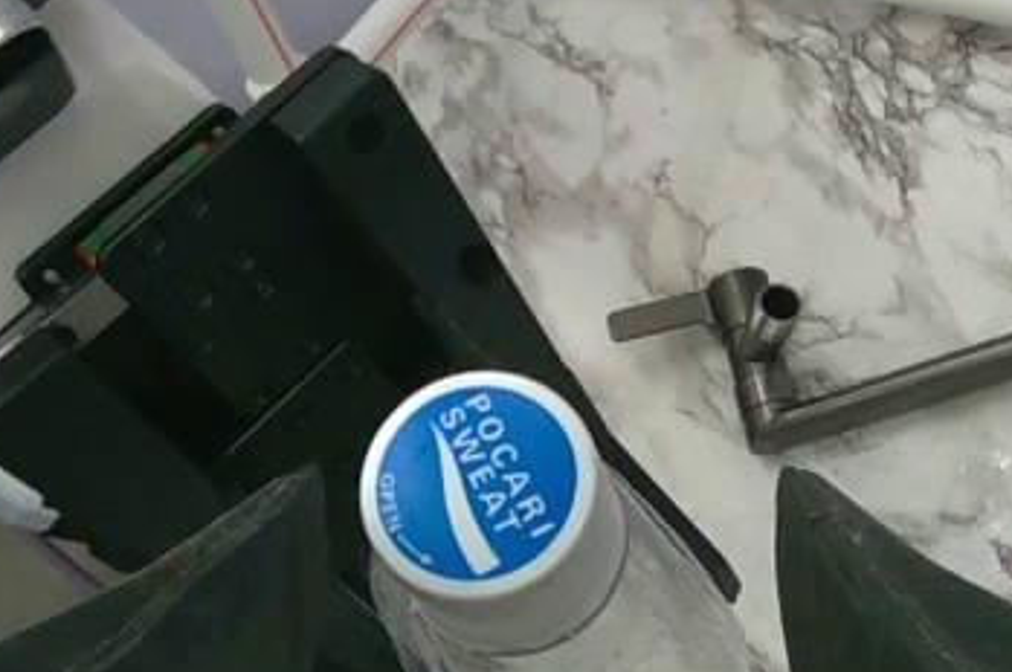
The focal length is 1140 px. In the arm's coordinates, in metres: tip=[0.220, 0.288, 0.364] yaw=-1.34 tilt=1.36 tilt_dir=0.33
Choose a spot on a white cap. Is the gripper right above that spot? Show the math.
White cap: at (488, 505)
Where the gripper would land: (547, 495)
Gap right in the image ≈ 0.000 m
Gap up in the image ≈ -0.006 m
Image right, in the arm's axes = (cos(yaw), sin(yaw)) = (cos(-1.34), sin(-1.34)) = (0.229, -0.973)
Image up, in the arm's axes = (-sin(yaw), cos(yaw)) = (0.973, 0.229)
Move = gap right * image right + gap up * image up = 0.000 * (0.229, -0.973) + (-0.006) * (0.973, 0.229) = (-0.006, -0.001) m
Target = tip + move = (0.220, 0.288) + (-0.006, -0.001) = (0.214, 0.287) m
Length of the move = sqrt((-0.006)^2 + (-0.001)^2) = 0.006 m
Lined up (within 0.02 m)? 0.006 < 0.02, so yes
